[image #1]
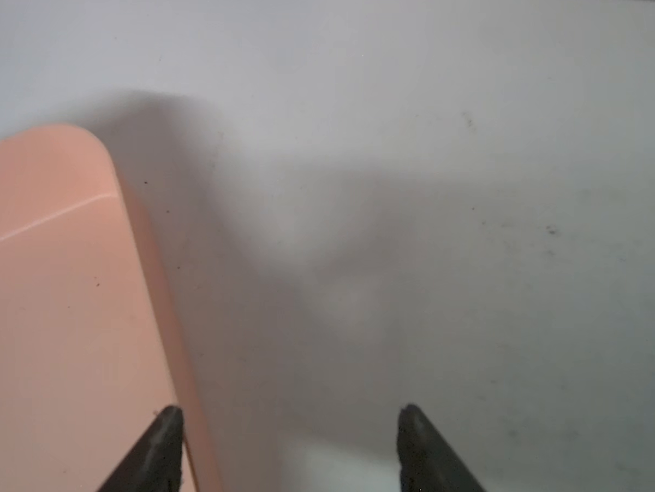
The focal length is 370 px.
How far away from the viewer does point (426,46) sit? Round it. 18 cm
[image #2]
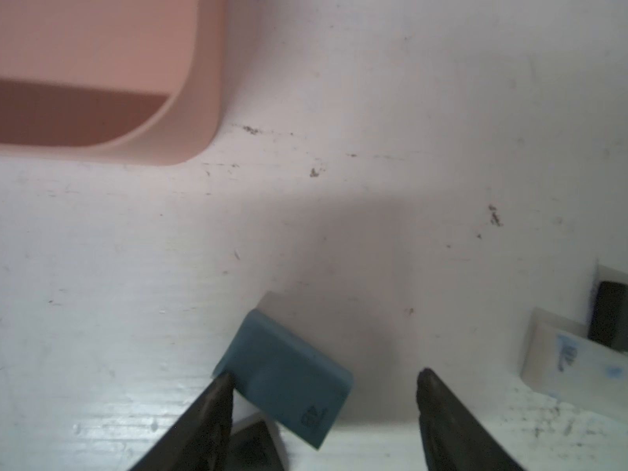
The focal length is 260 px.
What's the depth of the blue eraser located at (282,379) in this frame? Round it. 9 cm
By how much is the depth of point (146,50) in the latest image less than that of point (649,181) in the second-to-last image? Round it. 6 cm
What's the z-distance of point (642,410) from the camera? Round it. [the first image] 14 cm
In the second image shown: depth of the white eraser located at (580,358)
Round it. 10 cm
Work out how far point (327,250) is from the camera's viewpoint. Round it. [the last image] 10 cm
